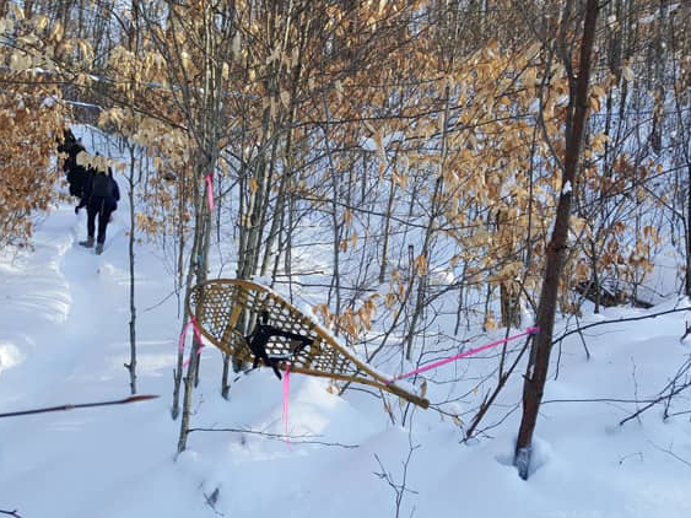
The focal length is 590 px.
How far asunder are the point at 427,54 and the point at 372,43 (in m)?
0.78

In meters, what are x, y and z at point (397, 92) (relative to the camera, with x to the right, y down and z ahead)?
(0.51, -1.66, 5.89)

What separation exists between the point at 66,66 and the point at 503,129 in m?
2.62

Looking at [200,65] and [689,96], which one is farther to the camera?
[689,96]

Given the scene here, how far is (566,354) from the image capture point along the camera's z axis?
3.66m

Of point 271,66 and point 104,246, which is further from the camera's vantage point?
point 104,246

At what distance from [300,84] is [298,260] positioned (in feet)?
8.65

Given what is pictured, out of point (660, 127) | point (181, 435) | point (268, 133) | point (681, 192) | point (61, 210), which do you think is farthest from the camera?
point (61, 210)

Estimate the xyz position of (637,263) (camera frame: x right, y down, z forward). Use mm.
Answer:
(2628, 39, 5472)

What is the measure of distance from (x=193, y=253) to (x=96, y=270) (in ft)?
17.7

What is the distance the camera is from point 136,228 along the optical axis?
896cm

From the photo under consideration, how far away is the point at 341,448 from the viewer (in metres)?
3.05

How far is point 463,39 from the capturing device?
17.0ft

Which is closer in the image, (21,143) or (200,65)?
(200,65)

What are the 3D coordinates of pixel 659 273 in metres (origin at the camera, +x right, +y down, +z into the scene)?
(3.99, 0.18, 7.73)

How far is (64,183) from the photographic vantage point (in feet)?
29.3

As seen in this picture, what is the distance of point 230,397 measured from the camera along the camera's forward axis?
373cm

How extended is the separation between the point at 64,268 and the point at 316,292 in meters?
3.67

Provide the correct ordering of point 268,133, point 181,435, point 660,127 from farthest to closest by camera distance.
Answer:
point 660,127 → point 268,133 → point 181,435

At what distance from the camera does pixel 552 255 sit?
2144mm

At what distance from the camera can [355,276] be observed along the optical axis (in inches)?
259

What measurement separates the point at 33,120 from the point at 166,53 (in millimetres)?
4569

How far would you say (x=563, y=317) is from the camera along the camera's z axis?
4961mm
